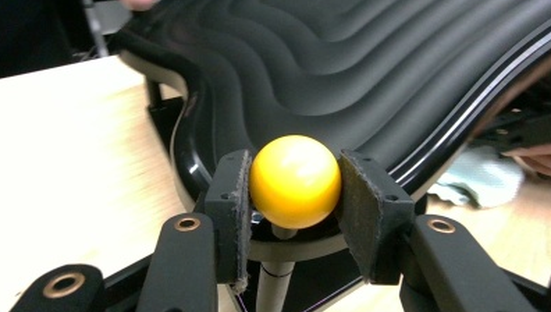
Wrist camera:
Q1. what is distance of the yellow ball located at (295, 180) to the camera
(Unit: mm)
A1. 91 mm.

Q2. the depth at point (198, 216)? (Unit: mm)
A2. 72 mm.

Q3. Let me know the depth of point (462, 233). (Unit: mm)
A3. 67 mm.

